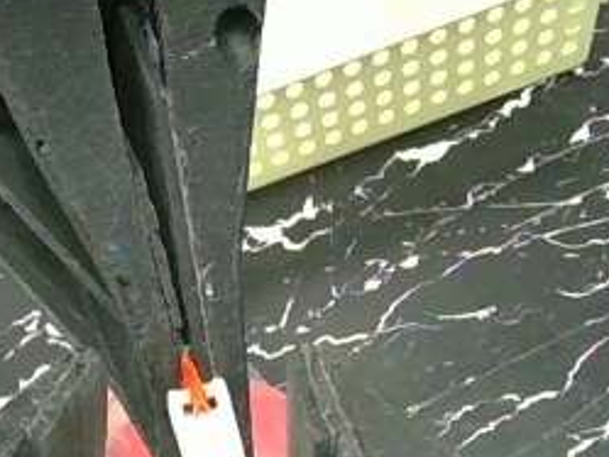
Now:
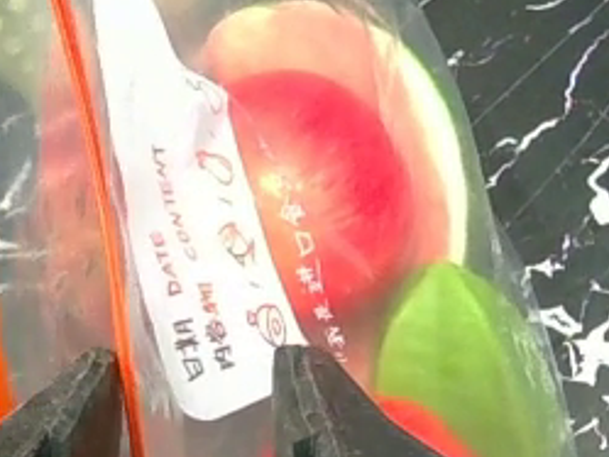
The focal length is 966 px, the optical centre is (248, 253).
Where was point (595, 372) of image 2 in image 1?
out of view
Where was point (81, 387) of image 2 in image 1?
on the gripper
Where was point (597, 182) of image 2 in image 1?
out of view
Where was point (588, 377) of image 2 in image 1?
out of view
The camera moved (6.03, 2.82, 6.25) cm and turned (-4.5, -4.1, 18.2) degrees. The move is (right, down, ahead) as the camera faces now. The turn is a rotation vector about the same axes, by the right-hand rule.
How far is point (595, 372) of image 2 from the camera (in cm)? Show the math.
Same point in image 1: out of view, so can't triangulate
Estimated depth ≈ 31.7 cm
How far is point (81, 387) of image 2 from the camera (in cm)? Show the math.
Same point in image 1: it moves with the camera, so can't triangulate
Estimated depth ≈ 12.6 cm
